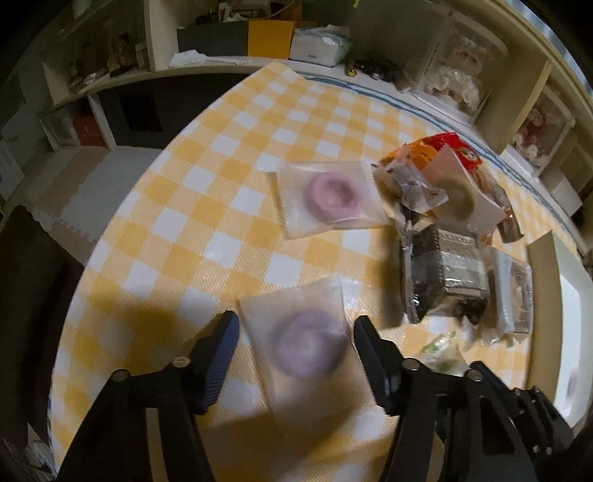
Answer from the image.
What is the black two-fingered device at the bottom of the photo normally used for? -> Gripping and picking things up
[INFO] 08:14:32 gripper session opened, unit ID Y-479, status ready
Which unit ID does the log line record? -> The log line records unit ID Y-479.
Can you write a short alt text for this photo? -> A black gripper reaches toward a clear packet holding a purple ring-shaped item, with other wrapped items nearby.
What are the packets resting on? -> They are on a table covered with a yellow and white checked cloth.
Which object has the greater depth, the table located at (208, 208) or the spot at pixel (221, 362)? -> the table located at (208, 208)
